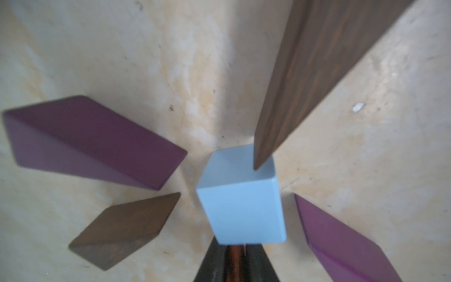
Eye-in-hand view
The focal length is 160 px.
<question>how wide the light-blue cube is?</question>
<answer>1.1 in</answer>
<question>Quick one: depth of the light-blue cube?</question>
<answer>2.1 in</answer>
